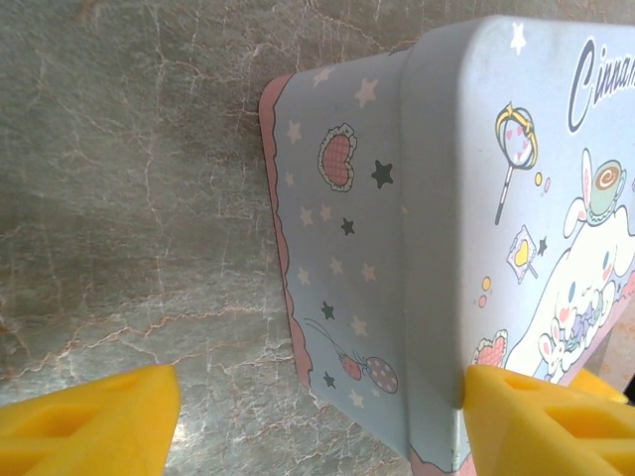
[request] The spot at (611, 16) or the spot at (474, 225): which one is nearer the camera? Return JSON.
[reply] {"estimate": "spot at (474, 225)"}
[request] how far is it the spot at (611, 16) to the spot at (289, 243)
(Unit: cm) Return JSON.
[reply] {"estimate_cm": 35.9}
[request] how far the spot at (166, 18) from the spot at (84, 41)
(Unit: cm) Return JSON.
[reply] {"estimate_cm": 2.2}
